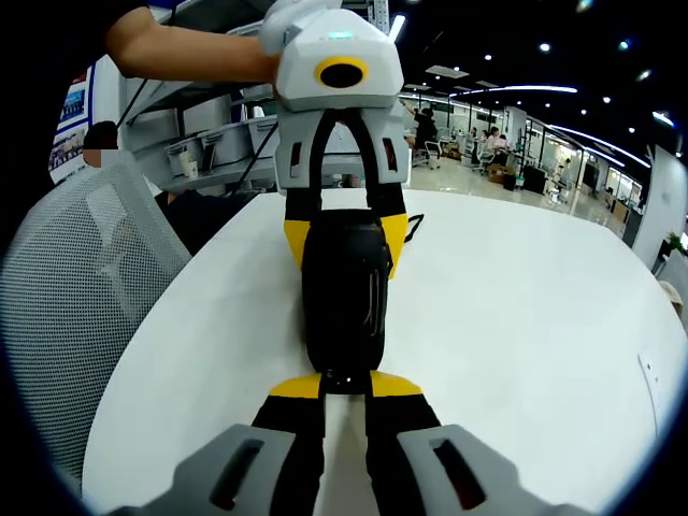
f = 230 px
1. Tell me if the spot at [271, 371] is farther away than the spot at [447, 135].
nope
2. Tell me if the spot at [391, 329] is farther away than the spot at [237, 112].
nope
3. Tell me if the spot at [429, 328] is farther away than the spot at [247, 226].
nope
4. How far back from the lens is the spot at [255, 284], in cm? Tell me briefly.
Measured from the camera, the spot at [255, 284] is 20.9 centimeters away.
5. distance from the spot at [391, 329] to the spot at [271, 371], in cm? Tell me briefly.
Between the spot at [391, 329] and the spot at [271, 371], the distance is 9.2 centimeters.
